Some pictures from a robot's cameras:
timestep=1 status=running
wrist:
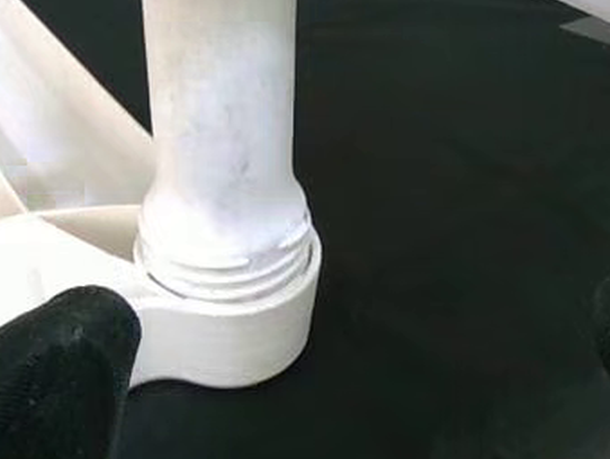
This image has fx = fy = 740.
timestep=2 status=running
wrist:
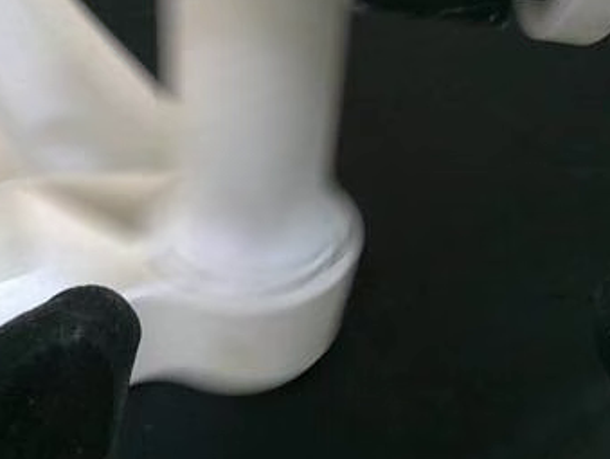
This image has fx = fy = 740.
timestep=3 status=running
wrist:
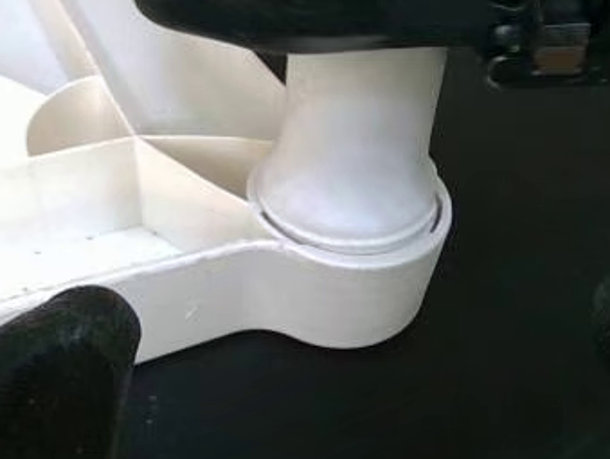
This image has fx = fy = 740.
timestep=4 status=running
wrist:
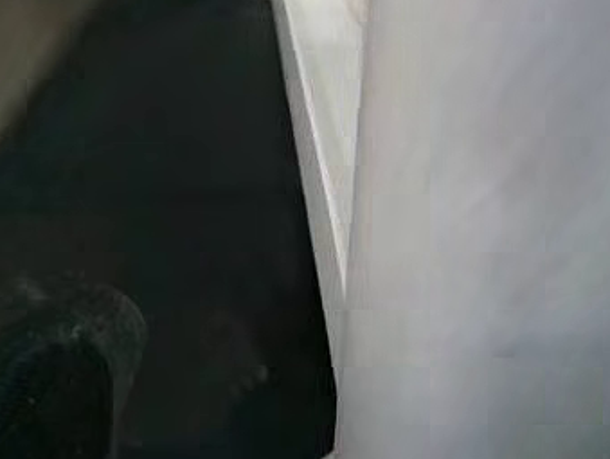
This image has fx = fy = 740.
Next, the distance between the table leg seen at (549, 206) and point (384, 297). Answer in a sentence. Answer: Going straight from the table leg seen at (549, 206) to point (384, 297) covers 0.8 in.
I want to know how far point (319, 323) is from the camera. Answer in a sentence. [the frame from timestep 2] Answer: Point (319, 323) sits 8.0 in from the camera.
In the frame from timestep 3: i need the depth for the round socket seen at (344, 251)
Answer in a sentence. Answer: Along the camera's viewing axis, the round socket seen at (344, 251) is 7.4 in out.
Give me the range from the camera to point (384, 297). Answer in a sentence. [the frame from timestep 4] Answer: Measured from the camera, point (384, 297) is 3.0 in away.
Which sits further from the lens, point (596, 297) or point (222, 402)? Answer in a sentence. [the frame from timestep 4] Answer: Of point (222, 402) and point (596, 297), the camera is farther from point (222, 402).
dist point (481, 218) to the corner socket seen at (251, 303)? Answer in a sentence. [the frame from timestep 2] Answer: Point (481, 218) and the corner socket seen at (251, 303) sit about 4.8 in from each other.
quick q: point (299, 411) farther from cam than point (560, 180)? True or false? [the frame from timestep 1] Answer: false
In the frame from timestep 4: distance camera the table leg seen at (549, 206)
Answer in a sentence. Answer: The camera is separated from the table leg seen at (549, 206) by 2.6 in.
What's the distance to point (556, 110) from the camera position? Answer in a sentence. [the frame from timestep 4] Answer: The depth of point (556, 110) is 2.4 in.
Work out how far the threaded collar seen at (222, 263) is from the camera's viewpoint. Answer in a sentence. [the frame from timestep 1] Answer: From where the picture was taken, the threaded collar seen at (222, 263) is about 8.2 in away.
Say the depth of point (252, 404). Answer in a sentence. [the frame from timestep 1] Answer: The picture puts point (252, 404) at a depth of 9.0 in.
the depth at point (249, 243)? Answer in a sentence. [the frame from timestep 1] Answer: The camera is separated from point (249, 243) by 8.3 in.
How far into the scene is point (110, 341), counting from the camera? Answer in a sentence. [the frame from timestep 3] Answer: Point (110, 341) has a depth from the camera of 3.6 in.
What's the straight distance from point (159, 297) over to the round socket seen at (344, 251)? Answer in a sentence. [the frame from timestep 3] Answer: The 3D distance between point (159, 297) and the round socket seen at (344, 251) comes to 1.9 in.
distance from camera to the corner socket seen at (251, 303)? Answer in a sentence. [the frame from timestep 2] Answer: Looking through the camera, the corner socket seen at (251, 303) is about 7.4 in away.
